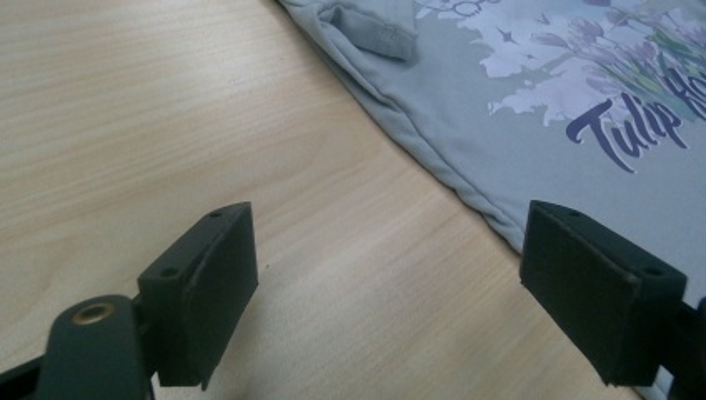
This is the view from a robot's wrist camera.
What depth would a depth sensor at the camera report for the spot at (85,209)?
Answer:
12.0 cm
What depth would a depth sensor at the camera report for the spot at (568,244)?
Answer:
7.9 cm
What depth would a depth sensor at the camera report for the spot at (203,282)?
Answer:
6.8 cm
What depth would a depth sensor at the camera report for the spot at (262,257)?
Answer:
12.0 cm
What depth would a depth sensor at the camera report for the spot at (468,299)?
Answer:
12.3 cm
What depth would a depth sensor at the camera report for the spot at (621,94)?
Answer:
20.6 cm
What depth does the camera see the spot at (287,239) at?
Answer:
12.6 cm
How far off is the spot at (262,257) from the spot at (568,244)?
Answer:
8.9 cm
